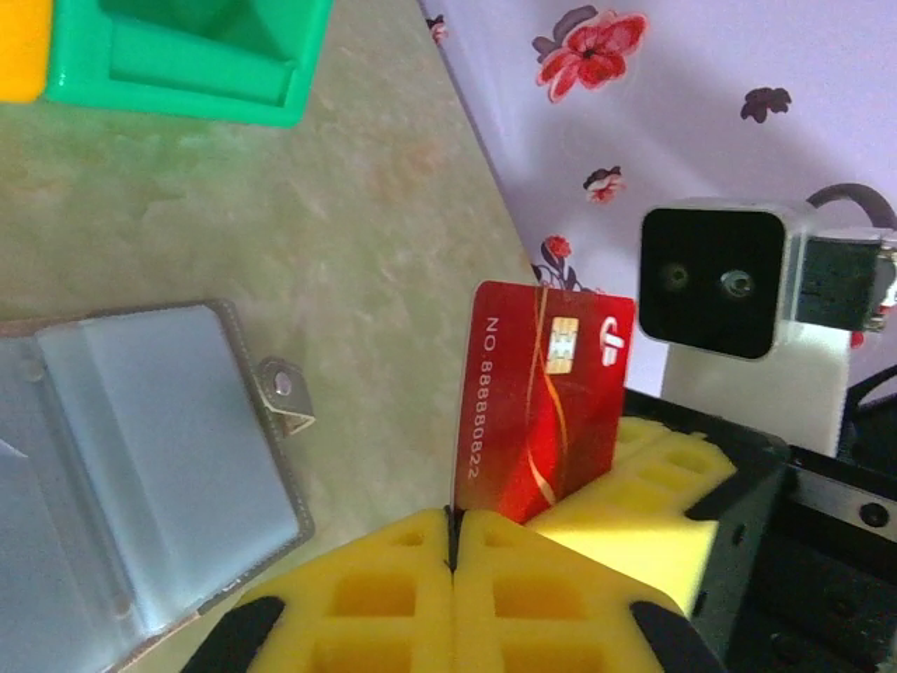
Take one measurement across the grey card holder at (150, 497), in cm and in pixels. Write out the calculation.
Real span ≈ 10.7 cm
Opposite edges: (156, 307), (156, 641)
Span in the image = 641 − 307 = 334 px
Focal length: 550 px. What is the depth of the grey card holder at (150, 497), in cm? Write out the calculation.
Depth = focal length × real span ÷ span in the image = 550 × 10.7 ÷ 334 = 17.6 cm
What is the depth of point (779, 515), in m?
0.15
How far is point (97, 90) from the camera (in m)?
0.17
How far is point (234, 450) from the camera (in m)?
0.20
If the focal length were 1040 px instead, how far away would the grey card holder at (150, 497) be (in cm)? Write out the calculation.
Depth = focal length × real span ÷ span in the image = 1040 × 10.7 ÷ 334 = 33.3 cm
